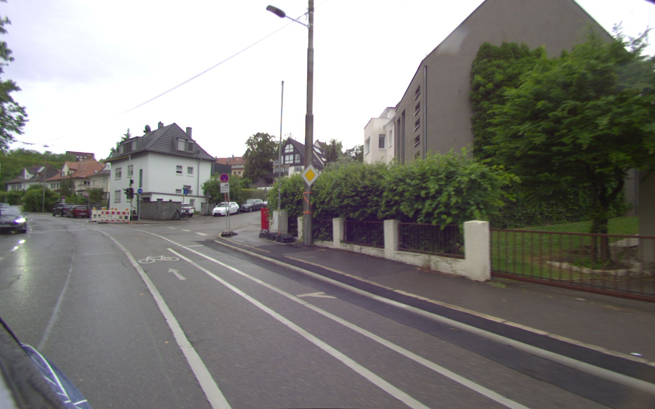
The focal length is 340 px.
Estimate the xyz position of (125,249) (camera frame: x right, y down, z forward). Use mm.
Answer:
(-6958, 1574, 12025)

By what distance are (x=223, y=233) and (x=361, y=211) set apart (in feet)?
35.7

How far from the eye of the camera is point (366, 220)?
403 inches

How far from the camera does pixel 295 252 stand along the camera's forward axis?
35.0 ft

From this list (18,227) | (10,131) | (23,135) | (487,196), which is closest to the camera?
(487,196)

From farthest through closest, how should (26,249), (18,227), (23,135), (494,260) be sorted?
1. (23,135)
2. (18,227)
3. (26,249)
4. (494,260)

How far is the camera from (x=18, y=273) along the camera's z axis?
7854 millimetres

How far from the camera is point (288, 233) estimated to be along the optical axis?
13.9 m

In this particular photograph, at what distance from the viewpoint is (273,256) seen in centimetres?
998

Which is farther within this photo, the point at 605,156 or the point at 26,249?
the point at 26,249

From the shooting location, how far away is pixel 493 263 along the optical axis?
6.94 m

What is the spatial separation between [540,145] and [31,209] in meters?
77.0

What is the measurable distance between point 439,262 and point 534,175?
4197mm

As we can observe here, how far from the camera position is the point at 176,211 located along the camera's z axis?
3218 cm

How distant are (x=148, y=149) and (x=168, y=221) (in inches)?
477

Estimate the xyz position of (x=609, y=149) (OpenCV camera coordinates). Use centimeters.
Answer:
(628, -115, 744)

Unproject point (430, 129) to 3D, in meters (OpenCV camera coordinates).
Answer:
(5.20, -3.46, 16.38)

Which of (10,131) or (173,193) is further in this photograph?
(173,193)

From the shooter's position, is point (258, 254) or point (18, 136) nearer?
point (258, 254)

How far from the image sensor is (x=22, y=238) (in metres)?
16.5

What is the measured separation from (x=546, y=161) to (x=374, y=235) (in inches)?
198

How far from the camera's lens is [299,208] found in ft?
44.2

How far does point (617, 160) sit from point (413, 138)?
11287mm
